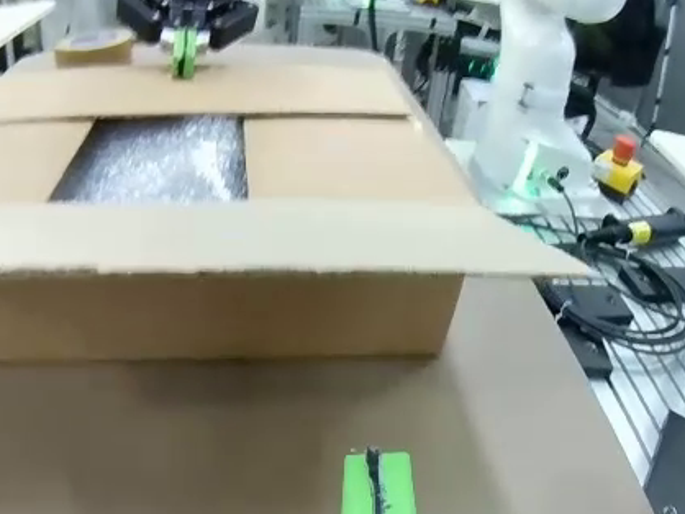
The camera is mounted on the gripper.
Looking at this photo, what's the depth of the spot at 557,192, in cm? around 81.9 cm
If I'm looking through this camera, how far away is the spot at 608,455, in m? around 0.311 m
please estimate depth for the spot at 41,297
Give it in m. around 0.297 m
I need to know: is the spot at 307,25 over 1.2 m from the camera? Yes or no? yes
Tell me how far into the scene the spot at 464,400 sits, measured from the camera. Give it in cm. around 33.9 cm
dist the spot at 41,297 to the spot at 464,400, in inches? around 9.8 in
